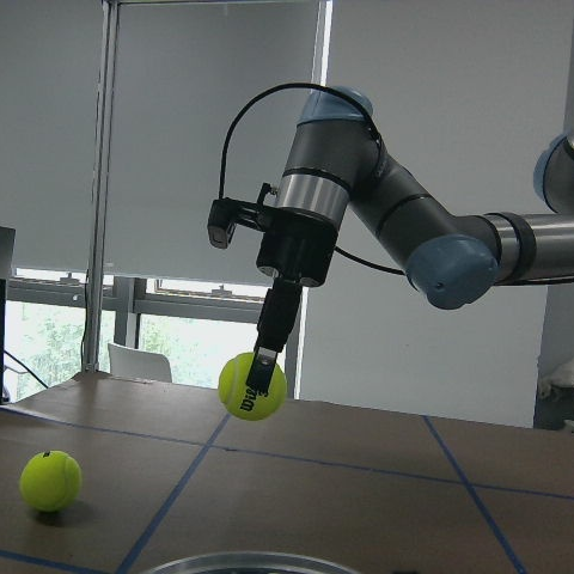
Looking at the tennis ball @ 49,481, how wide is it?
A. 27.6 in
B. 5.7 in
C. 2.6 in
D. 12.6 in
Answer: C. 2.6 in
i need the depth for the tennis ball @ 49,481
A. 17.1 in
B. 24.4 in
Answer: B. 24.4 in
